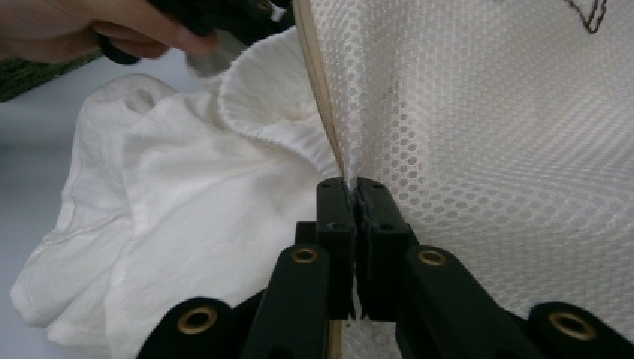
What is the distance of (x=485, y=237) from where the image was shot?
0.143 metres

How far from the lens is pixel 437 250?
72mm

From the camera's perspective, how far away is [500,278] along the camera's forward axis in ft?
0.478

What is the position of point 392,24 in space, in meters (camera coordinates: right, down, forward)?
(0.039, -0.079, 0.166)

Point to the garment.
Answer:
[186,208]

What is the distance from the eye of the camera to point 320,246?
0.252ft

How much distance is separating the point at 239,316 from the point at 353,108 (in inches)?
3.41

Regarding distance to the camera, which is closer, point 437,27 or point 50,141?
point 437,27

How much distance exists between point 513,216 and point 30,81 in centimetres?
43.6

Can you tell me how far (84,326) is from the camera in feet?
0.569

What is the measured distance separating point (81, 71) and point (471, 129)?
382 mm

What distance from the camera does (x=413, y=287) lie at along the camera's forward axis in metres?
0.065

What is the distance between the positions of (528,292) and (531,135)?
3.38 inches

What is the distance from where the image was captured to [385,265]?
7.6 centimetres

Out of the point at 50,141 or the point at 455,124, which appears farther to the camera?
the point at 50,141

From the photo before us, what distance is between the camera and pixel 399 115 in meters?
0.167

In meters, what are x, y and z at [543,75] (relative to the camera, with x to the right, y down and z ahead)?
(0.135, -0.062, 0.192)

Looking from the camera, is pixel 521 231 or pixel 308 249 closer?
pixel 308 249
